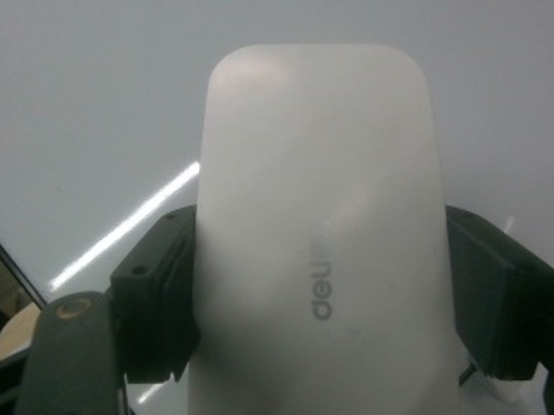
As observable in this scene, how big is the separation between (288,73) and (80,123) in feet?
0.293

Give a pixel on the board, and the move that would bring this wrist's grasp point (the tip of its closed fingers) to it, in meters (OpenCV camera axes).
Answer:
[89,104], offset (-0.085, -0.047, 0.035)

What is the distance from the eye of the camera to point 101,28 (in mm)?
154

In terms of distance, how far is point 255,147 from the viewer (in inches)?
3.80

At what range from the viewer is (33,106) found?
0.146m

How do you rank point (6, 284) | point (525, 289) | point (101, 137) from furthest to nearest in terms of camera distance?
point (6, 284)
point (101, 137)
point (525, 289)

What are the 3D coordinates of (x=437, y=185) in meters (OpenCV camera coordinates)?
(0.040, -0.005, 0.094)

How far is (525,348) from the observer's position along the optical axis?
7.1 centimetres

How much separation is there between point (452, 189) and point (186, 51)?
124 millimetres

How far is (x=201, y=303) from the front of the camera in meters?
0.088

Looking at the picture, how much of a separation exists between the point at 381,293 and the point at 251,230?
34 millimetres

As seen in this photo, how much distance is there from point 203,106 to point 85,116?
46mm

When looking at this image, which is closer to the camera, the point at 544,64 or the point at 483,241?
the point at 483,241

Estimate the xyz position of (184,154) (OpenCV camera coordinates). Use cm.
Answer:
(-3.6, -2.1, 14.7)

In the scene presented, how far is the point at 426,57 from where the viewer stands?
16.1 centimetres

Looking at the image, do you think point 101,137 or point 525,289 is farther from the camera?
point 101,137

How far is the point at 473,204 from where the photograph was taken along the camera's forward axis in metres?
0.154

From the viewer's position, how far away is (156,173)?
5.71 inches
